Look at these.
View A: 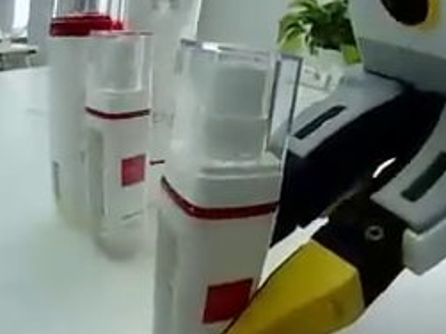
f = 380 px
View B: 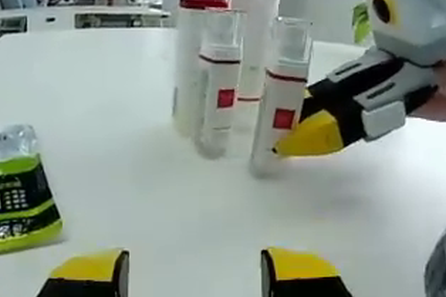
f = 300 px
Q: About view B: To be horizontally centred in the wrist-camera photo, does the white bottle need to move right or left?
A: left
